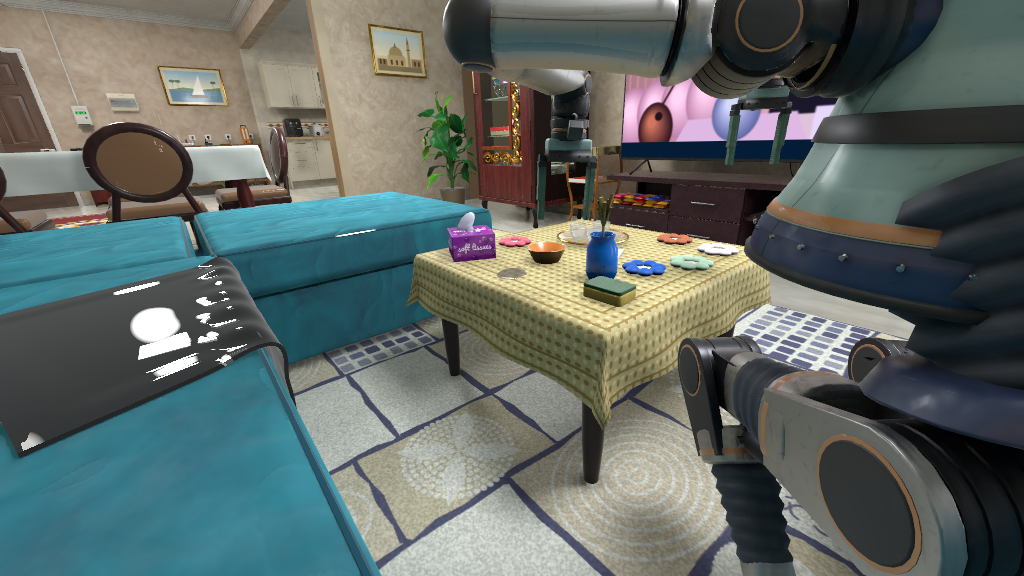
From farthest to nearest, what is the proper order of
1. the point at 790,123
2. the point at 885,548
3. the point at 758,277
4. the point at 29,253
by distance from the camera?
the point at 790,123, the point at 29,253, the point at 758,277, the point at 885,548

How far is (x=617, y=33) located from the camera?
412 mm

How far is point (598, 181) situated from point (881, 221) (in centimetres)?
306.7

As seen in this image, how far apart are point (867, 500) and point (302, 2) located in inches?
305.89

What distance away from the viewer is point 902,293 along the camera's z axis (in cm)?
33.5

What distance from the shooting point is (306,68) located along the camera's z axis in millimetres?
7216

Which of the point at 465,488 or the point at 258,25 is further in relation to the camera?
the point at 258,25

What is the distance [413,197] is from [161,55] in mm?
7102

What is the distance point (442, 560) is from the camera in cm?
76.1

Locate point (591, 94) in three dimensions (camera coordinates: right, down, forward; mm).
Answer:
(705, -1717, 3527)

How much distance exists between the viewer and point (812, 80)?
1.367 feet

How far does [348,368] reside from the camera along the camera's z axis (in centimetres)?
142.4

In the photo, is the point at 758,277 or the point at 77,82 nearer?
the point at 758,277

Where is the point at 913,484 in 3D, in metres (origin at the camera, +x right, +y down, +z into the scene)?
(0.291, 0.143, 0.288)

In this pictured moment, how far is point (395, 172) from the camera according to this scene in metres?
4.668

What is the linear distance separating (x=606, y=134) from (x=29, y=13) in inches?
311.65

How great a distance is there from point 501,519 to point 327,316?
0.991 m

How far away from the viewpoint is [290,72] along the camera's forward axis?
278.70 inches

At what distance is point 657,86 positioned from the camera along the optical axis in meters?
2.693

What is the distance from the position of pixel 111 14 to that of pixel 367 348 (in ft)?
26.115

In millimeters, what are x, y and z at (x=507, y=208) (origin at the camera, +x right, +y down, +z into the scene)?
(-52, -921, 4603)

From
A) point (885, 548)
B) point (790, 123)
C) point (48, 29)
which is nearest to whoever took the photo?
point (885, 548)

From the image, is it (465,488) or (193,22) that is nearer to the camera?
(465,488)
